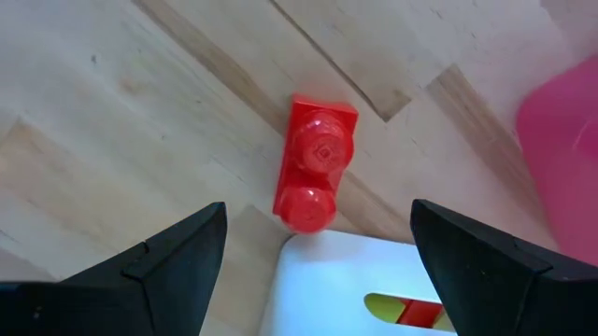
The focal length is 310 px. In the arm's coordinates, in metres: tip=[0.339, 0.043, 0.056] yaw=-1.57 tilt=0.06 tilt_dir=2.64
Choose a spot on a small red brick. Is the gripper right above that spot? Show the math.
Small red brick: pixel (316, 162)
Where the gripper would land: (322, 177)
Gap right in the picture ≈ -0.003 m
Gap up in the picture ≈ 0.008 m
Picture right, in the arm's axes = (cos(yaw), sin(yaw)) = (cos(-1.57), sin(-1.57)) = (0.001, -1.000)
Picture up, in the arm's axes = (-sin(yaw), cos(yaw)) = (1.000, 0.001)
Move = gap right × picture right + gap up × picture up = -0.003 × (0.001, -1.000) + 0.008 × (1.000, 0.001) = (0.008, 0.003) m
New position = tip + move = (0.339, 0.043) + (0.008, 0.003) = (0.347, 0.046) m
Distance to move = √(0.008² + 0.003²) = 0.009 m
Lined up (within 0.02 m)? 0.009 < 0.02, so yes
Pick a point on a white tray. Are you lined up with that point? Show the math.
White tray: pixel (374, 289)
Where the gripper would land: (322, 177)
Gap right in the picture ≈ 0.026 m
Gap up in the picture ≈ -0.050 m
Picture right, in the arm's axes = (cos(yaw), sin(yaw)) = (cos(-1.57), sin(-1.57)) = (0.001, -1.000)
Picture up, in the arm's axes = (-sin(yaw), cos(yaw)) = (1.000, 0.001)
Move = gap right × picture right + gap up × picture up = 0.026 × (0.001, -1.000) + (-0.050) × (1.000, 0.001) = (-0.050, -0.026) m
New position = tip + move = (0.339, 0.043) + (-0.050, -0.026) = (0.289, 0.017) m
Distance to move = √((-0.050)² + (-0.026)²) = 0.056 m
Lined up (within 0.02 m)? 0.056 ≥ 0.02, so no
